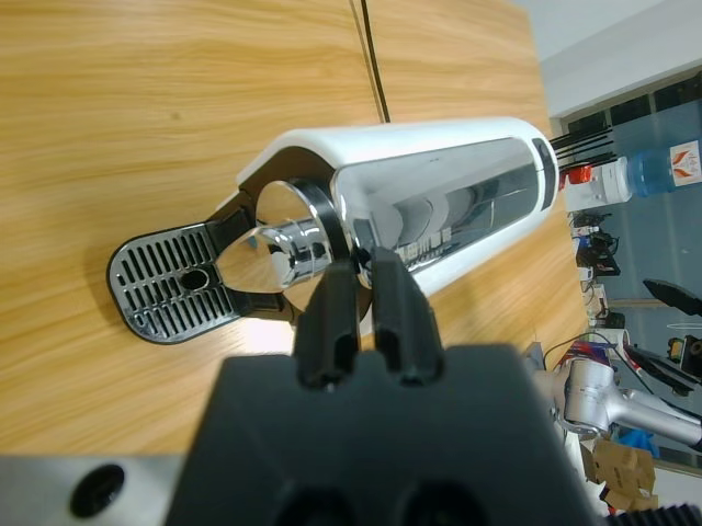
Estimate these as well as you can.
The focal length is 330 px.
<question>In the actual world, the surface at <641, 116> is how far from the surface at <287, 308>?
(A) 2662 mm
(B) 5180 mm</question>
<answer>A</answer>
<question>In the actual world, the surface at <344, 155> is how far from the surface at <40, 242>?
(A) 141 mm
(B) 235 mm</question>
<answer>B</answer>
<question>In the actual world, the surface at <509, 193> is how far from the surface at <440, 117>?
(A) 392 mm
(B) 686 mm</question>
<answer>A</answer>
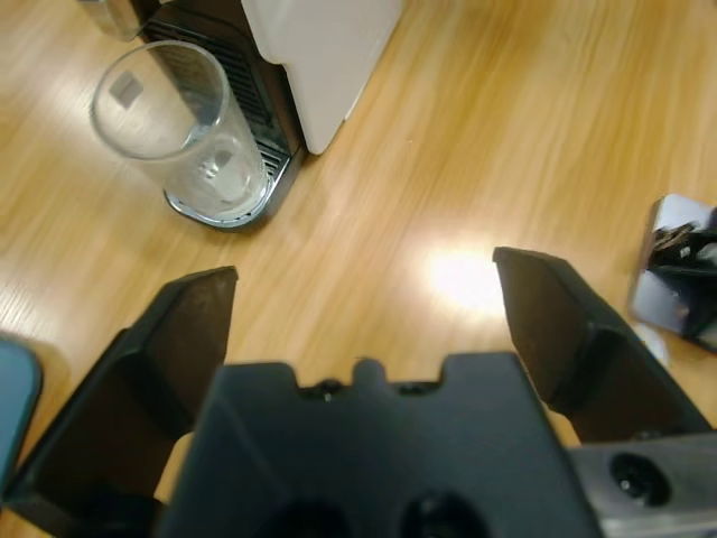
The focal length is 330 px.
<question>In the actual world, the surface at <235, 256> is how far from the surface at <106, 279>?
(A) 72 mm
(B) 103 mm</question>
<answer>B</answer>
<question>In the actual world, the surface at <167, 135> is how far from the surface at <173, 299>?
(A) 104 mm
(B) 198 mm</question>
<answer>B</answer>
<question>In the actual world, the surface at <520, 247> is how far from the surface at <694, 209>?
(A) 26 mm
(B) 146 mm
(C) 46 mm
(D) 82 mm</question>
<answer>B</answer>
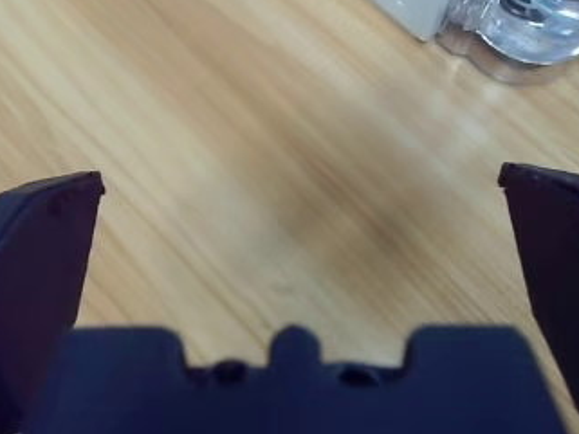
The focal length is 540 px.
<question>In the actual world, the surface at <183, 89> is how far from the surface at <159, 35>?
(A) 38 mm
(B) 75 mm</question>
<answer>A</answer>
<question>In the actual world, the surface at <394, 256> is how far from the surface at <307, 271>?
(A) 46 mm
(B) 22 mm
(C) 31 mm
(D) 66 mm</question>
<answer>A</answer>
<question>In the actual world, the surface at <159, 289> is how far from the surface at <219, 317>?
(A) 35 mm
(B) 70 mm</question>
<answer>A</answer>
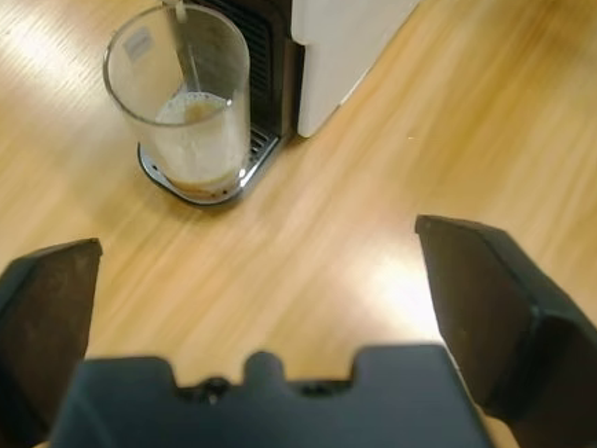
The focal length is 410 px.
<question>In the actual world, the surface at <242, 256> is how far from the surface at <255, 252> in mm? No need to be exact.</question>
<answer>9 mm</answer>
<question>In the actual world, the surface at <568, 403> is how far from the surface at <537, 90>?
(A) 338 mm
(B) 479 mm
(C) 239 mm
(D) 679 mm</question>
<answer>A</answer>
<question>In the actual world, the surface at <284, 230> is how far from the surface at <564, 308>?
(A) 697 mm
(B) 226 mm
(C) 397 mm</question>
<answer>B</answer>
